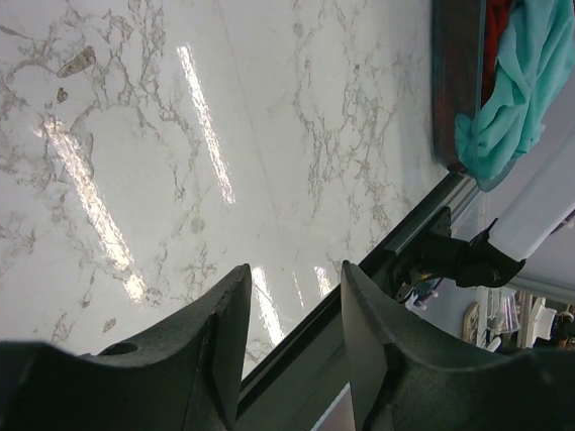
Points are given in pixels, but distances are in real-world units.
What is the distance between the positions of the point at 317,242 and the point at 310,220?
0.03 metres

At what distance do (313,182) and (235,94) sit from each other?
0.13 m

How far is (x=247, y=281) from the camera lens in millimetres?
133

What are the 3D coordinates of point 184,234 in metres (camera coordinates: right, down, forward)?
(-0.078, 0.015, 0.304)

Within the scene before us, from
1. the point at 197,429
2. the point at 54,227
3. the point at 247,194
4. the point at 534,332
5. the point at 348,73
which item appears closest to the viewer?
the point at 197,429

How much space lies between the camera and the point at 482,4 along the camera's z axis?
1.457ft

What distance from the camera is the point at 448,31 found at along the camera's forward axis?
0.51m

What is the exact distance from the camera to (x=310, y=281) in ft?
1.42

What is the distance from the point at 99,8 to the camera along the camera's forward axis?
234 millimetres

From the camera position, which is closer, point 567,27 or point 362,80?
point 362,80

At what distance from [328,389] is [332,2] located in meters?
0.44

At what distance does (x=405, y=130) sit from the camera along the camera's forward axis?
52.9 centimetres

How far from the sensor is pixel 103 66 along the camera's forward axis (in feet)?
0.79

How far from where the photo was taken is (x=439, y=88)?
21.74 inches

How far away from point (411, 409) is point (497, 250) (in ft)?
1.76

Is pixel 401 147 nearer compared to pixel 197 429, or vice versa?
pixel 197 429

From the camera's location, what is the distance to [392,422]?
0.07m

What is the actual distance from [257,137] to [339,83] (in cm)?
12.5

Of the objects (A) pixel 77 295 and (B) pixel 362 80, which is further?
(B) pixel 362 80

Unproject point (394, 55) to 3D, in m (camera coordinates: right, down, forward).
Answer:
(0.129, -0.194, 0.474)

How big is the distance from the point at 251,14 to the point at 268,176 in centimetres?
13.1

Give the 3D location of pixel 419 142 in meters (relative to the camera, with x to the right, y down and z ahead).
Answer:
(0.191, -0.105, 0.566)

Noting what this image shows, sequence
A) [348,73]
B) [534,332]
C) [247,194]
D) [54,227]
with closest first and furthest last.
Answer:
[54,227] → [247,194] → [348,73] → [534,332]
